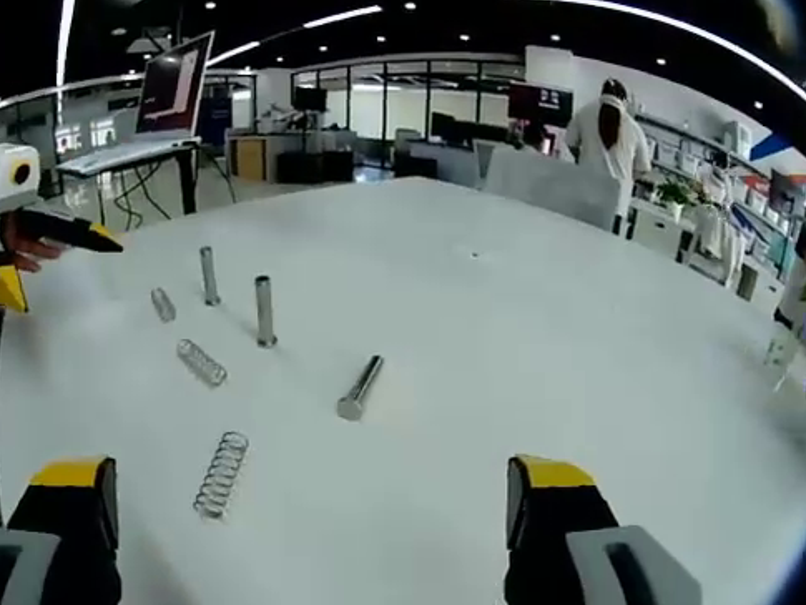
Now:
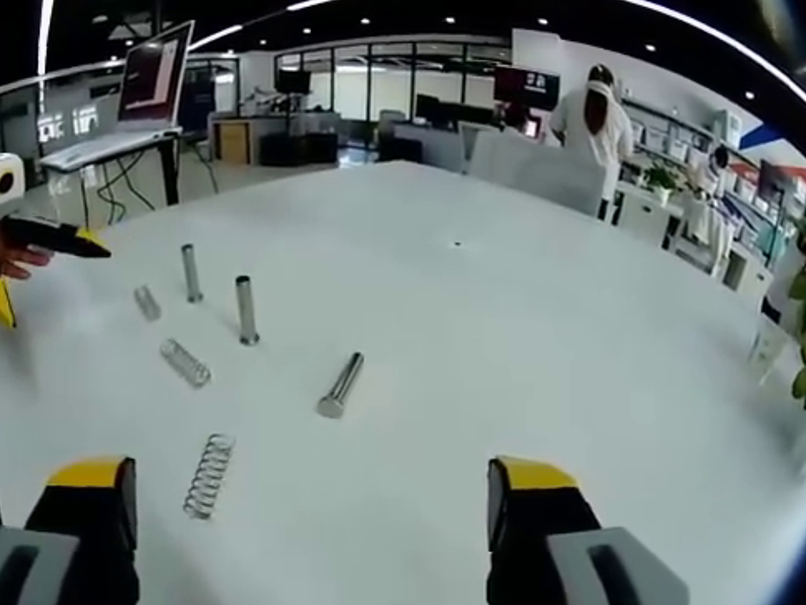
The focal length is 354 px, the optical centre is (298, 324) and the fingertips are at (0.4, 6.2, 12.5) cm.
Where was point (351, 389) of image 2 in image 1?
[370, 391]
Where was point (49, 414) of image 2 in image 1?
[57, 409]
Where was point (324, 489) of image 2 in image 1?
[342, 491]
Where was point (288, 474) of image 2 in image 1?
[305, 475]
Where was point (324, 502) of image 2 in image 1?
[342, 504]
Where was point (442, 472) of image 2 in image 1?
[461, 474]
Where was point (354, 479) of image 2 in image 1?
[373, 481]
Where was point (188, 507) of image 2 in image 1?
[198, 505]
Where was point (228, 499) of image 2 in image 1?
[241, 499]
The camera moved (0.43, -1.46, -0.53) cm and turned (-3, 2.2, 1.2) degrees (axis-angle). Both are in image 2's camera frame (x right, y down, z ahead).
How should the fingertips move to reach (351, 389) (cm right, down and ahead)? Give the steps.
Match in image 1: (370, 391)
Lens distortion: small
With the camera's turn undone = (370, 391) rotated by (3, -2.2, -1.2) degrees = (357, 370)
Disparity in y = 370 - 389 = -19 px
Pixels from centre = 370 - 324 = 46 px
Depth = (focal length * move down - pixels from centre * move ahead) / disparity = (354 * (-1.46) - 46 * (-0.53)) / (-19) = (-516.84 - (-24.38)) / (-19) = -492.46 / (-19) = 25.9 cm
Right of the camera = (x - centre x) * depth / focal length = (351 - 298) * 25.9 / 354 = 3.9 cm
Down from the camera = (y - centre y) * depth / focal length = (389 - 324) * 25.9 / 354 = 4.8 cm
From the fingertips = (right, down, depth) - fingertips = (3.9, 4.8, 25.9) - (0.4, 6.2, 12.5) = (3.5, -1.4, 13.4) cm
Would the fingertips close on that exact spot? no
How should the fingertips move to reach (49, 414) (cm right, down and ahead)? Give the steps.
Match in image 1: (57, 409)
Lens distortion: too large to triangulate
Depth by eye ≈ 23.2 cm
Right of the camera ≈ -20.6 cm
Down from the camera ≈ 7.5 cm
From the fingertips = (right, down, depth) - fingertips = (-20.6, 7.5, 23.2) - (0.4, 6.2, 12.5) = (-21.0, 1.3, 10.7) cm
Would the fingertips close on that exact spot? no
